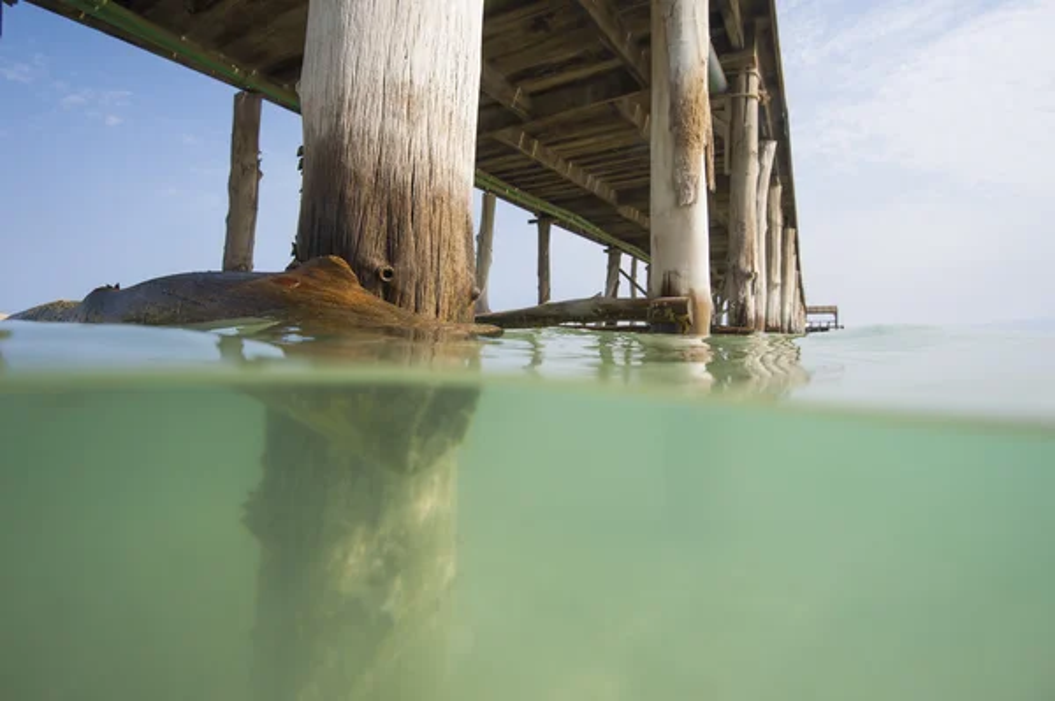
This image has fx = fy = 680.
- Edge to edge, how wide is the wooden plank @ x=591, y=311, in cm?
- Around 12.7 centimetres, I'd say.
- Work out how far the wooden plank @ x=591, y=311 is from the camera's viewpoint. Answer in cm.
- 355.4 centimetres, roughly.
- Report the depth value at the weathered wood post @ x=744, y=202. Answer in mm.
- It's about 4995 millimetres away.
